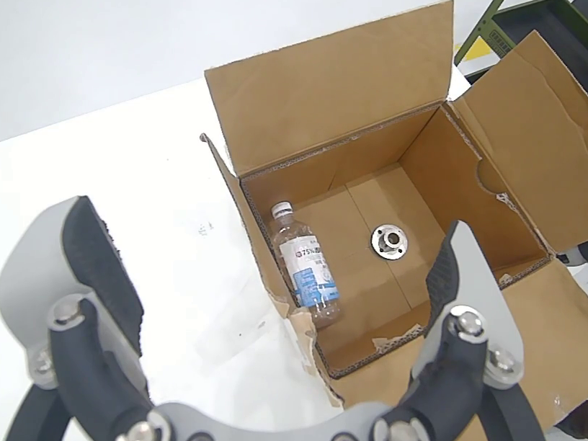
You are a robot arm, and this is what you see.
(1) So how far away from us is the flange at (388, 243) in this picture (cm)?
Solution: 53.5 centimeters.
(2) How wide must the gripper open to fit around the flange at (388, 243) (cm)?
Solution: 5.9 centimeters.
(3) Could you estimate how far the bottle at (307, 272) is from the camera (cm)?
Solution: 45.0 centimeters.
